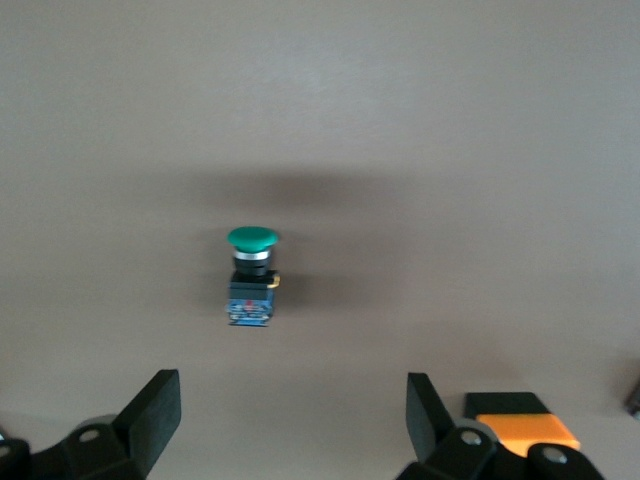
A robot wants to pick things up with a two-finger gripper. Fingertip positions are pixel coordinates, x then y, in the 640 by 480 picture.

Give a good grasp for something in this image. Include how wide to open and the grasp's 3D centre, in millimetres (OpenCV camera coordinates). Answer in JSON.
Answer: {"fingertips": [[221, 272], [289, 274]], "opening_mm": 58, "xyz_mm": [-57, 27, 329]}

